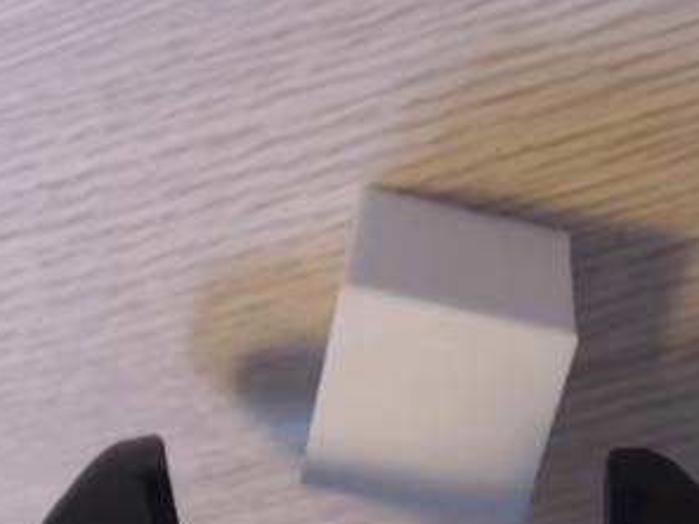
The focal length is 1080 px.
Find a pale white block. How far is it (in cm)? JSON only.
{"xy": [442, 374], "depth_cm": 11.2}
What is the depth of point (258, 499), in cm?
15.2
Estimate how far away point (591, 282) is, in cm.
14.5
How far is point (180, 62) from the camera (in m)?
0.14
